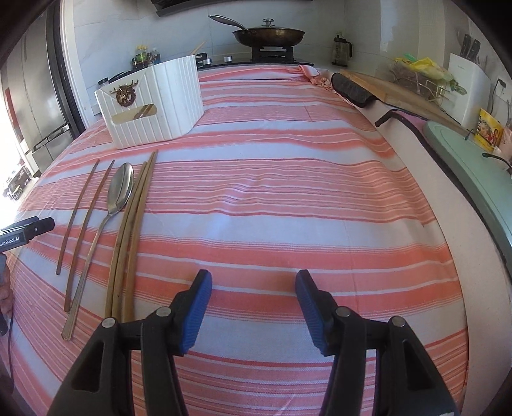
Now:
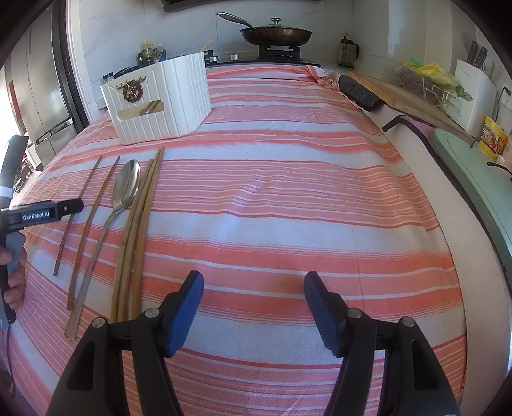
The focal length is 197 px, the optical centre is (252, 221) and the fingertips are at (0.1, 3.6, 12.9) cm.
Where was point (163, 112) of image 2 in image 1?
[156, 115]
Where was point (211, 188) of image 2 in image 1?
[204, 188]
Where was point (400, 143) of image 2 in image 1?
[393, 137]
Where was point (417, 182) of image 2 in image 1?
[411, 176]
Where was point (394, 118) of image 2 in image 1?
[386, 113]
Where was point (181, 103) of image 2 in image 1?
[173, 105]
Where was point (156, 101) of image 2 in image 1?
[149, 105]
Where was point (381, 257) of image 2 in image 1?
[376, 252]
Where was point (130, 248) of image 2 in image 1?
[124, 249]
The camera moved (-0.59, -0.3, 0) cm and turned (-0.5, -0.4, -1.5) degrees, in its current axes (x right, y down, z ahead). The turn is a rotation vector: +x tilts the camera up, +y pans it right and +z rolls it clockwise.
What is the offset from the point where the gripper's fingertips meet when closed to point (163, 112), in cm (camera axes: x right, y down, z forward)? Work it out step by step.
In image 1: (156, 115)
Lens distortion: too large to triangulate
Depth by eye: about 23.2 cm
Right of the camera: about -12.9 cm
Down from the camera: about -15.8 cm
Offset = (right, down, depth) - fingertips = (-12.9, -15.8, 23.2) - (0.1, 3.6, 12.9) = (-13.0, -19.4, 10.3) cm
Is that point where the fingertips would close? no
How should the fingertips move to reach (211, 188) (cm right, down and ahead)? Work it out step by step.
In image 1: (204, 188)
Lens distortion: small
Without the rotation = (204, 188) rotated by (0.5, 0.4, 1.5) degrees = (206, 185)
Disparity in x = 206 - 211 = -5 px, too small to triangulate
Depth by eye: about 18.6 cm
Right of the camera = (x - centre x) * depth / focal length = (211 - 252) * 18.6 / 197 = -3.9 cm
Down from the camera = (y - centre y) * depth / focal length = (188 - 221) * 18.6 / 197 = -3.1 cm
Offset = (right, down, depth) - fingertips = (-3.9, -3.1, 18.6) - (0.1, 3.6, 12.9) = (-4.0, -6.7, 5.7) cm
Is that point where the fingertips would close? no
